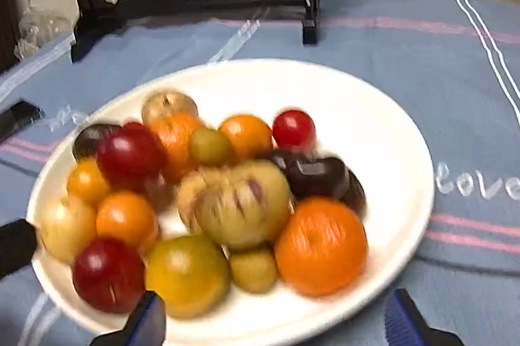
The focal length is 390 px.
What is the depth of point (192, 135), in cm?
22.4
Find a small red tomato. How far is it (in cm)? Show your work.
Pixel: (291, 128)
Edges: (272, 130), (315, 130)
Apparent size = 315 - 272 = 43 px
Physical size ~ 2.9 cm
Depth = focal length * physical size / apparent size = 390 * 2.9 / 43 = 26.3 cm
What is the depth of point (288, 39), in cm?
45.7
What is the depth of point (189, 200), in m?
0.205
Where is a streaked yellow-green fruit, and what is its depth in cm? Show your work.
Pixel: (243, 210)
Edges: (198, 221), (289, 191)
Apparent size = sqrt((289 - 198)**2 + (221 - 191)**2) = 96 px
Physical size ~ 4.2 cm
Depth = focal length * physical size / apparent size = 390 * 4.2 / 96 = 17.1 cm
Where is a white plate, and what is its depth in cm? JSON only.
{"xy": [362, 125], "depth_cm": 26.9}
